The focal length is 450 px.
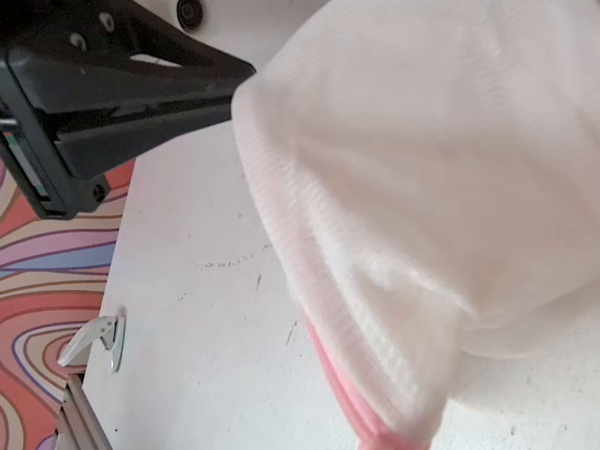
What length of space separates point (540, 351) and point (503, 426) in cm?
3.7

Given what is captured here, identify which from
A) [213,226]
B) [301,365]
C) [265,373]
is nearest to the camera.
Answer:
[301,365]

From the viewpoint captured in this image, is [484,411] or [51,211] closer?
[484,411]

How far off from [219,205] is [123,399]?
244 millimetres

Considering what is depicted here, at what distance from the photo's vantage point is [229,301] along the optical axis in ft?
1.290

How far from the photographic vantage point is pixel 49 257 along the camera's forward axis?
64.8 centimetres

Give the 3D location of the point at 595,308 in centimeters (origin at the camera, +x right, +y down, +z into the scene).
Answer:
(12.0, 3.2, 16.4)

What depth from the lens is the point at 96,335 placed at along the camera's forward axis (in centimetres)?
55.0

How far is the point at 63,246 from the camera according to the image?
0.652 metres

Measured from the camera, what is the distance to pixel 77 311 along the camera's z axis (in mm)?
678

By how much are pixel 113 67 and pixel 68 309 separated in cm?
55.4

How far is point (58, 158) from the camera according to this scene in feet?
0.726

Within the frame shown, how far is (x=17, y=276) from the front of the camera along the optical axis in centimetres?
63.7

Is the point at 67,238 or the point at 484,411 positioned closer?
the point at 484,411

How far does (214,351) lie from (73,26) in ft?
0.850

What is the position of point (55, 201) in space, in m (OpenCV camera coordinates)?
(-0.108, -0.010, 0.237)

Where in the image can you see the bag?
(453, 144)

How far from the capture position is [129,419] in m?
0.512
